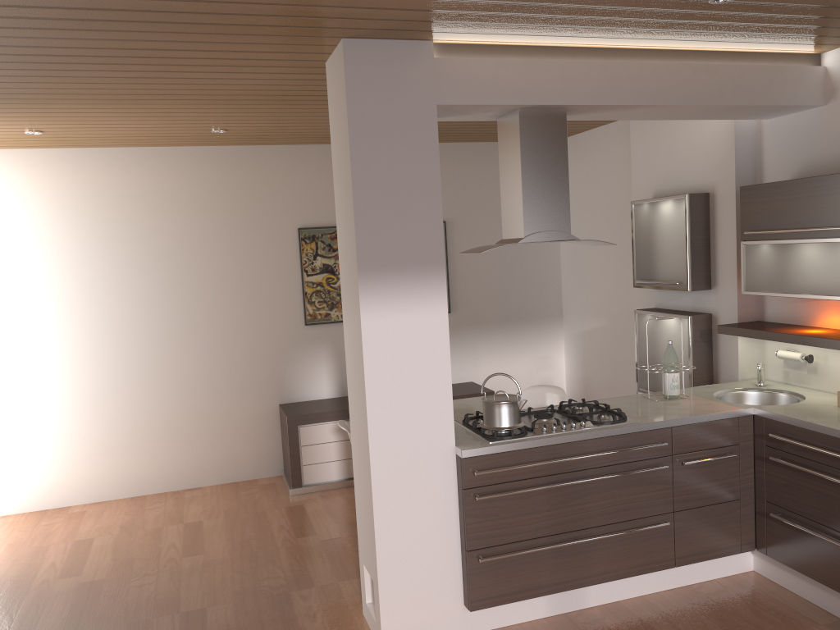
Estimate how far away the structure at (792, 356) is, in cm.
406.3
